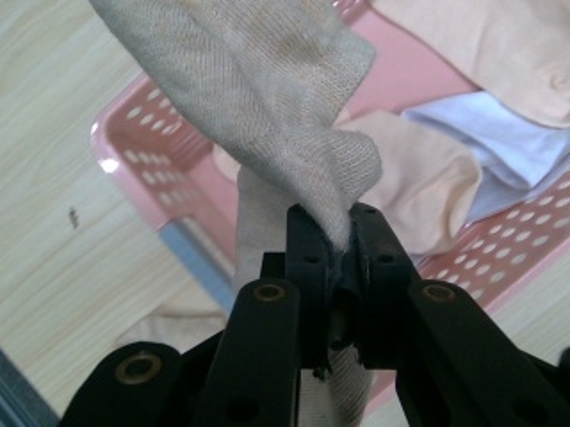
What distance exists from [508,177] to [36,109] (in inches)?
13.35

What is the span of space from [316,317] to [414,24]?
10.26 inches

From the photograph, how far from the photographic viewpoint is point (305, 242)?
0.089 m

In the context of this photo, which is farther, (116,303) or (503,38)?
(116,303)

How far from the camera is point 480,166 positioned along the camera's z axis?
0.240 meters

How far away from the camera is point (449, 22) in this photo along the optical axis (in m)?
0.268

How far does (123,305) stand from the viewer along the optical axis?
299 mm

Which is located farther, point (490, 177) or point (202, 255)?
point (490, 177)

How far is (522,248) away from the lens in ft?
0.697

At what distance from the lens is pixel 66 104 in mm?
294

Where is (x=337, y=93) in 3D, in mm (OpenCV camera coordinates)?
(15, -34, 110)

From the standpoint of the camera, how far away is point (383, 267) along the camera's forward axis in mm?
79

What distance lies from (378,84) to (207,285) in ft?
0.604

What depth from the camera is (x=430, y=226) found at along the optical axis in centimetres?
25.4

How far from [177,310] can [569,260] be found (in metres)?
0.296

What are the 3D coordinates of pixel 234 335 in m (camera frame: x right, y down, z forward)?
(-0.008, 0.019, 0.061)

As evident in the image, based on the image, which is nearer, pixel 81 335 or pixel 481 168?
pixel 481 168
